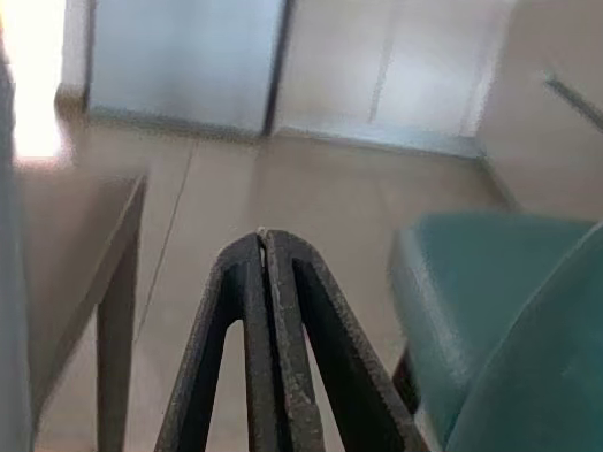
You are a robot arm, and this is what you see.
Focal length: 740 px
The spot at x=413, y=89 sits 2.5 m from the camera.
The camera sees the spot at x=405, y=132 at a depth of 2.6 m.
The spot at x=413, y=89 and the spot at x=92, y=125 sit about 1.1 m from each other.
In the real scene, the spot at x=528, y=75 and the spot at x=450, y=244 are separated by 1.7 m, point to point.
